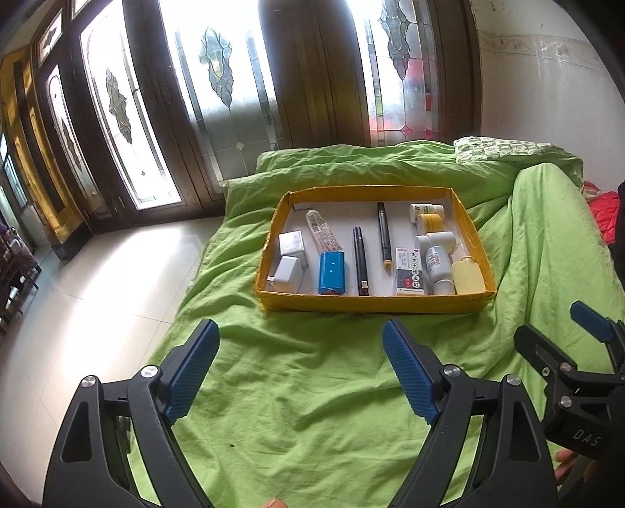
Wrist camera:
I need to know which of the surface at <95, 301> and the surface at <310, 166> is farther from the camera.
surface at <95, 301>

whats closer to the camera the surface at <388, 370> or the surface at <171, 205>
surface at <388, 370>

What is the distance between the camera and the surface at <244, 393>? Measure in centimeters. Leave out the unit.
23.2

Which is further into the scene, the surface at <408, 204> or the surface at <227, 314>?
surface at <408, 204>

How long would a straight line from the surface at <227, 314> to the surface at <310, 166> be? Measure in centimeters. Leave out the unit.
33.3

